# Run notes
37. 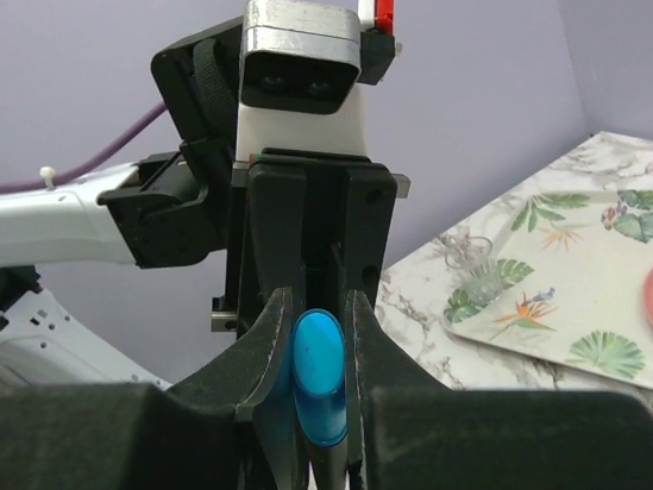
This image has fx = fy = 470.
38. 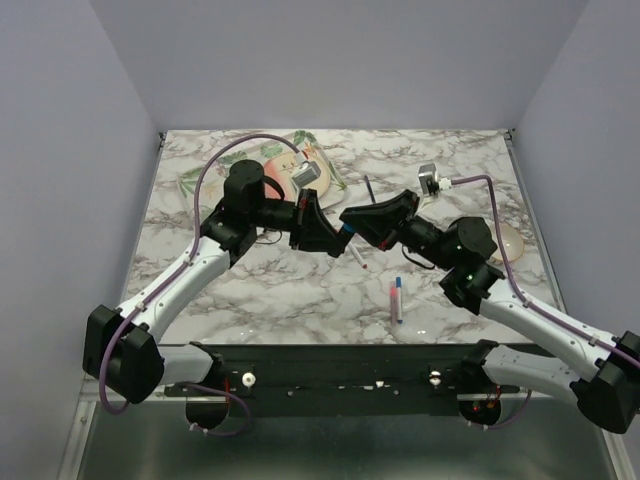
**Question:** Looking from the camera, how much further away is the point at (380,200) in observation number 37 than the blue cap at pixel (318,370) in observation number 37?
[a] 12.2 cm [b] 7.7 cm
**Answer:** [b] 7.7 cm

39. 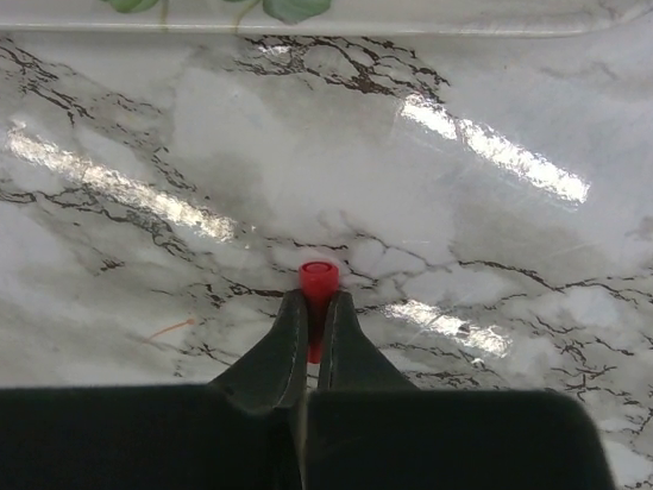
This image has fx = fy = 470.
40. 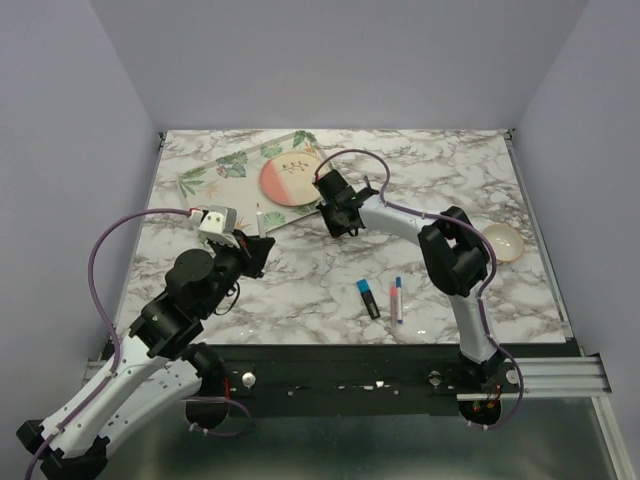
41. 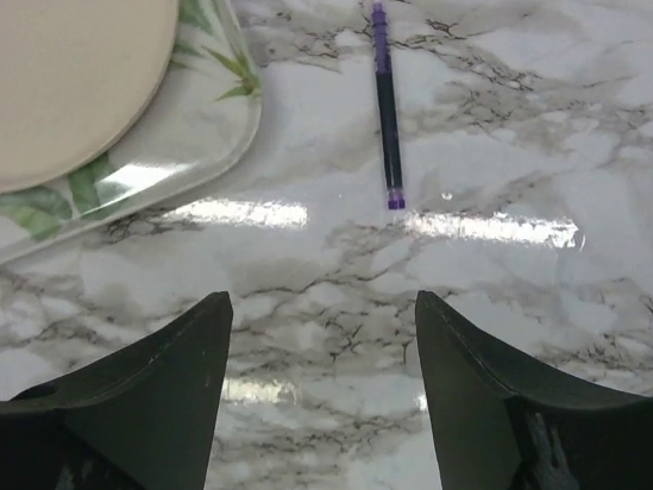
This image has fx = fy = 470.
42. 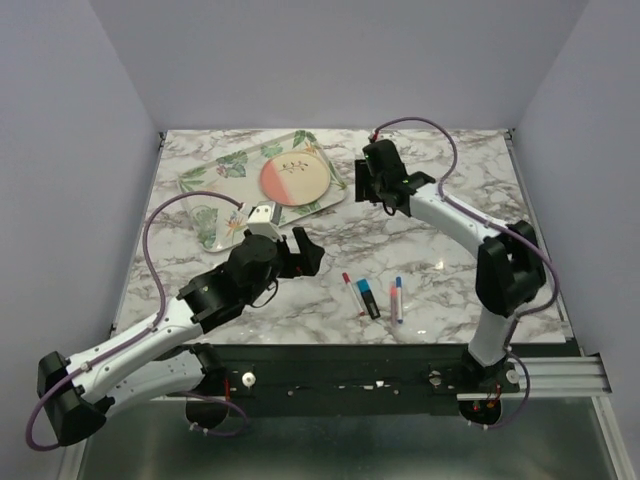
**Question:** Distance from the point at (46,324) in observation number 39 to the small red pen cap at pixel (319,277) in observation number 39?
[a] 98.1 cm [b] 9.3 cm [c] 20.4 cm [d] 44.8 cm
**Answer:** [b] 9.3 cm

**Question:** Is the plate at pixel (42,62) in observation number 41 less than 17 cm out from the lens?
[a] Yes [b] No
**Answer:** [b] No

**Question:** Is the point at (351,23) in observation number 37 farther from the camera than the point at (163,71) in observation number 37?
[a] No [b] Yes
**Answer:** [a] No

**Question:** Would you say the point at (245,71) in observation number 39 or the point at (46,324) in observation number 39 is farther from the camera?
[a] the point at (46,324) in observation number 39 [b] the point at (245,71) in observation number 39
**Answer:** [a] the point at (46,324) in observation number 39

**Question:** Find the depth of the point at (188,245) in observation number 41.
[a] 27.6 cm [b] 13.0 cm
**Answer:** [a] 27.6 cm

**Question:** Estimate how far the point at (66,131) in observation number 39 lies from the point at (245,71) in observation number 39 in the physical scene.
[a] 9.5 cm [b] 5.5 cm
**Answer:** [b] 5.5 cm

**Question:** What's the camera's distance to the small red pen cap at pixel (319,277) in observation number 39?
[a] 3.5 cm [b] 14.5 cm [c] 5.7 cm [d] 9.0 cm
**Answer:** [b] 14.5 cm

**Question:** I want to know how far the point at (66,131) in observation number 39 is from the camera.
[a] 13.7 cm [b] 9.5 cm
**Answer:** [a] 13.7 cm

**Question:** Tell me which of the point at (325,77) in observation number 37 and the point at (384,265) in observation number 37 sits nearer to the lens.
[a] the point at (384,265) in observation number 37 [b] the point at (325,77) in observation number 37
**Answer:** [b] the point at (325,77) in observation number 37

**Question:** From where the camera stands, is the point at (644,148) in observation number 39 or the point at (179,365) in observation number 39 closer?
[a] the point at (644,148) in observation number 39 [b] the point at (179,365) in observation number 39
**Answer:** [a] the point at (644,148) in observation number 39

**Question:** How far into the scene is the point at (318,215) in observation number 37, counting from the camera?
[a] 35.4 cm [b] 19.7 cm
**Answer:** [b] 19.7 cm

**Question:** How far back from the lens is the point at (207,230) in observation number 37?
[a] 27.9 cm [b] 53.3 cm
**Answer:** [a] 27.9 cm

